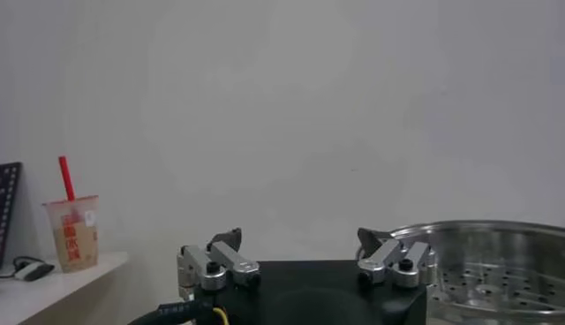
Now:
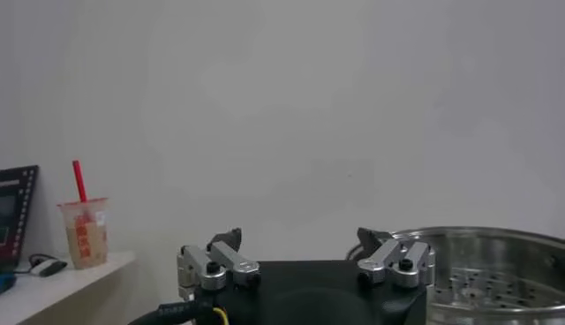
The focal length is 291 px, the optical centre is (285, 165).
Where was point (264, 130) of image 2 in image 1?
[263, 122]
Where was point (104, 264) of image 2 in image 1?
[95, 266]
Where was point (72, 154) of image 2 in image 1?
[62, 152]
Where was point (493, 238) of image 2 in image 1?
[509, 231]
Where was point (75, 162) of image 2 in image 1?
[61, 157]
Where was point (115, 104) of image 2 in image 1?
[104, 96]
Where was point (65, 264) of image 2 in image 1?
[52, 267]
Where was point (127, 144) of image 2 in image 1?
[118, 138]
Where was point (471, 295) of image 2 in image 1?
[487, 292]
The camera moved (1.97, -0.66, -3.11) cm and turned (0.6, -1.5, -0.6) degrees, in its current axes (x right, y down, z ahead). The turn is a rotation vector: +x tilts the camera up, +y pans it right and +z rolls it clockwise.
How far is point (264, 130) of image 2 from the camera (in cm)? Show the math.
Match in image 1: (263, 122)
Lens distortion: small
Without the rotation = (263, 122) rotated by (-0.6, 1.5, 0.6) degrees = (271, 125)
Parallax in x = 271 − 264 = 7 px, too small to triangulate
Depth ≈ 69.0 cm
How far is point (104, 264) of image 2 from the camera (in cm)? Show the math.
Match in image 1: (95, 266)
Lens distortion: small
Without the rotation = (95, 266) rotated by (-0.6, 1.5, 0.6) degrees = (104, 266)
Parallax in y = 266 − 264 = 2 px, too small to triangulate
Depth ≈ 61.2 cm
